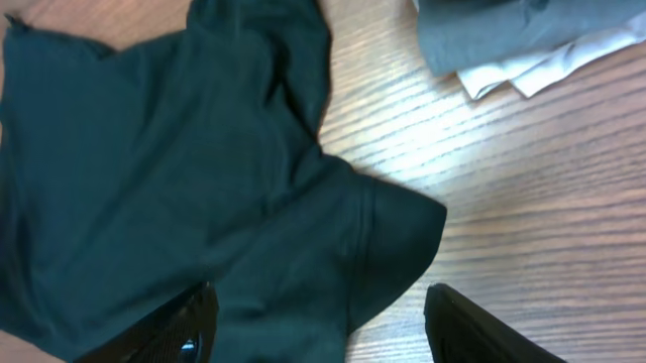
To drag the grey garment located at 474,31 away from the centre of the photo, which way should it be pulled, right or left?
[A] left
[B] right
B
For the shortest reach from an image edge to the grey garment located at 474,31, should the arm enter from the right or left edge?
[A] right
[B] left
A
